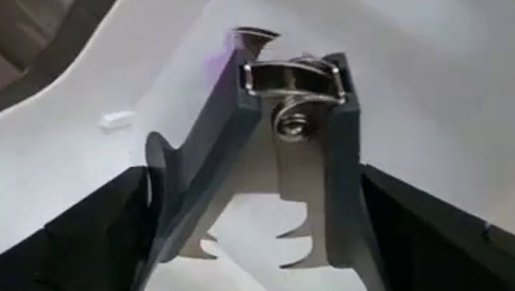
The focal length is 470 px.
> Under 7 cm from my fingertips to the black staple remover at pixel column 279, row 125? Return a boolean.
True
